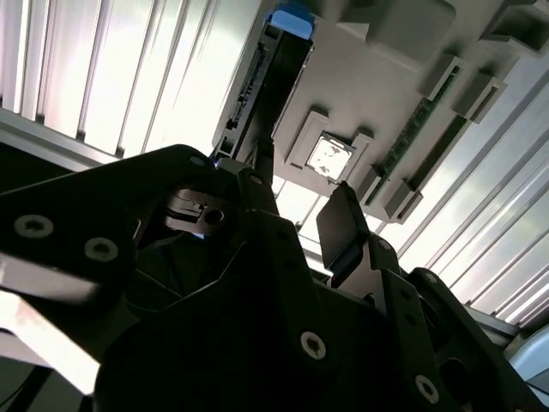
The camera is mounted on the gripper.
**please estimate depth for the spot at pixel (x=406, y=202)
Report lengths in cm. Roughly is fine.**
32 centimeters.

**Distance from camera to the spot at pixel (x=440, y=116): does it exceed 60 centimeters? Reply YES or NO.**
NO.

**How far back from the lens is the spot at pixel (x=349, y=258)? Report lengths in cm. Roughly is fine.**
I'd estimate 12 centimeters.

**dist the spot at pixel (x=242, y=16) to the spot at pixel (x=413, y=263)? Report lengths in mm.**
Roughly 313 millimeters in a straight line.

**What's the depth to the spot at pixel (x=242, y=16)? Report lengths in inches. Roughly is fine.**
Somewhere near 11 inches.

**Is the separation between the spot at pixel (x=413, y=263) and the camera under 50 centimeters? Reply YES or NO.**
YES.

